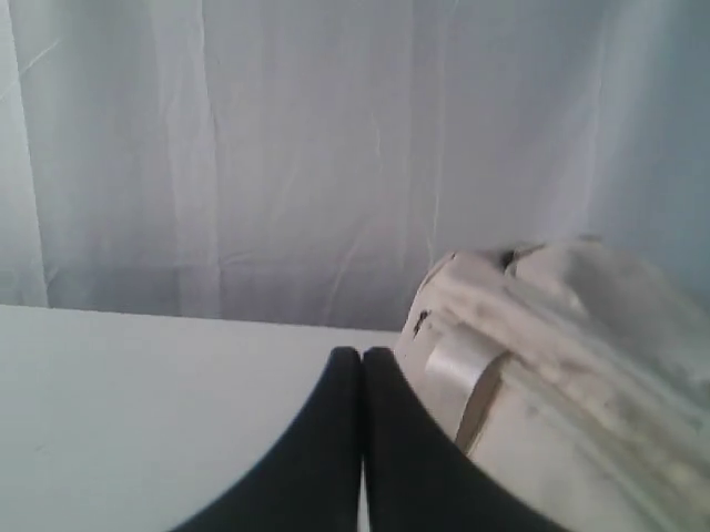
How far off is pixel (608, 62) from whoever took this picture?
roughly 70.0 centimetres
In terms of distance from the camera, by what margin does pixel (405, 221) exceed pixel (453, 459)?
roughly 69.4 centimetres
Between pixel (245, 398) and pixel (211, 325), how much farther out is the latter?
roughly 17.4 centimetres
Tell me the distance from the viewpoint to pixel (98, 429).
roughly 50.8 centimetres
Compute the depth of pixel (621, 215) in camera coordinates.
roughly 74.2 centimetres
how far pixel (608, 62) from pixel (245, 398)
roughly 60.0 centimetres
